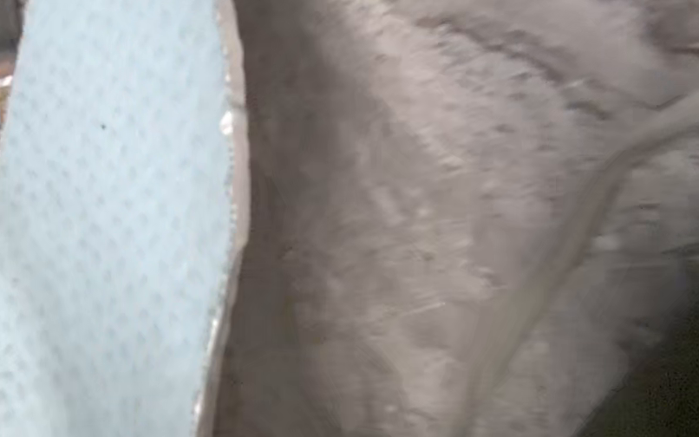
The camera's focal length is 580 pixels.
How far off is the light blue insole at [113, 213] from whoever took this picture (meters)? The camera is 0.117 meters from the light blue insole at [113, 213].
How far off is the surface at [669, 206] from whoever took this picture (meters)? The camera is 0.175 meters from the surface at [669, 206].
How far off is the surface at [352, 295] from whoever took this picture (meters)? The camera is 0.154 meters from the surface at [352, 295].
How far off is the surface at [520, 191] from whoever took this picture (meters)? The camera is 0.169 meters from the surface at [520, 191].
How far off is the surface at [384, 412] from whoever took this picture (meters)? The camera is 0.148 meters from the surface at [384, 412].
